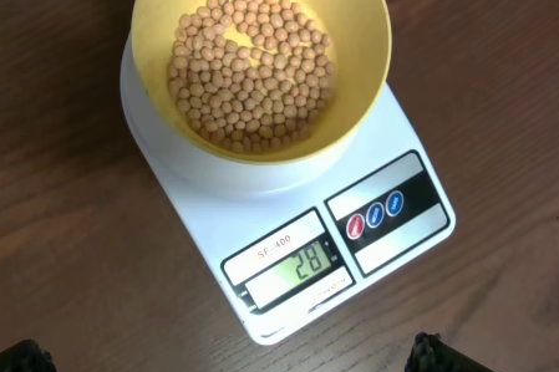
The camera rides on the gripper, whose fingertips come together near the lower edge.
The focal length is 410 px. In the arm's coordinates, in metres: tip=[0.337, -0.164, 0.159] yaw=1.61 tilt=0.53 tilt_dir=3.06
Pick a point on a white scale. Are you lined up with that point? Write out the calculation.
White scale: pixel (301, 245)
Going straight down, the gripper lands at: (213, 294)
Error right in the picture ≈ 0.052 m
Error up in the picture ≈ 0.031 m
Picture right, in the arm's axes = (cos(yaw), sin(yaw)) = (cos(1.61), sin(1.61)) = (-0.039, 0.999)
Picture up, in the arm's axes = (-sin(yaw), cos(yaw)) = (-0.999, -0.039)
Move = error right * picture right + error up * picture up = 0.052 * (-0.039, 0.999) + 0.031 * (-0.999, -0.039) = (-0.033, 0.051) m
New position = tip + move = (0.337, -0.164) + (-0.033, 0.051) = (0.304, -0.113) m
Length of the move = sqrt((-0.033)^2 + 0.051^2) = 0.061 m
Lined up (within 0.02 m)? 0.061 >= 0.02, so no
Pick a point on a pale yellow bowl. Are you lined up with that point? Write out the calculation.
Pale yellow bowl: pixel (351, 18)
Going straight down, the gripper lands at: (213, 294)
Error right in the picture ≈ 0.067 m
Error up in the picture ≈ 0.144 m
Picture right, in the arm's axes = (cos(yaw), sin(yaw)) = (cos(1.61), sin(1.61)) = (-0.039, 0.999)
Picture up, in the arm's axes = (-sin(yaw), cos(yaw)) = (-0.999, -0.039)
Move = error right * picture right + error up * picture up = 0.067 * (-0.039, 0.999) + 0.144 * (-0.999, -0.039) = (-0.146, 0.061) m
New position = tip + move = (0.337, -0.164) + (-0.146, 0.061) = (0.191, -0.103) m
Length of the move = sqrt((-0.146)^2 + 0.061^2) = 0.158 m
Lined up (within 0.02 m)? 0.158 >= 0.02, so no
